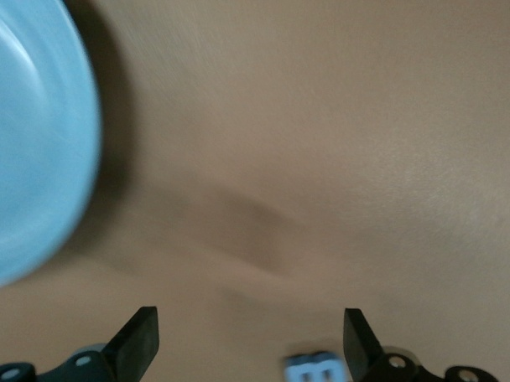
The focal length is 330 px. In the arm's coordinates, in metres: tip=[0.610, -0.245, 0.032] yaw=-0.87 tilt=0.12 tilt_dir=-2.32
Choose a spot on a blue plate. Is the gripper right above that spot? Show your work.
Blue plate: at (49, 105)
Where the gripper would land: (253, 292)
Offset right in the picture: about -0.100 m
Offset up in the picture: about 0.112 m
Picture right, in the arm's axes = (cos(yaw), sin(yaw)) = (cos(-0.87), sin(-0.87)) = (0.645, -0.764)
Picture up, in the arm's axes = (-sin(yaw), cos(yaw)) = (0.764, 0.645)
Move = offset right * picture right + offset up * picture up = -0.100 * (0.645, -0.764) + 0.112 * (0.764, 0.645) = (0.021, 0.149) m
Target = tip + move = (0.610, -0.245) + (0.021, 0.149) = (0.631, -0.096) m
Distance to move = sqrt(0.021^2 + 0.149^2) = 0.150 m
Lined up (within 0.02 m)? 0.150 >= 0.02, so no
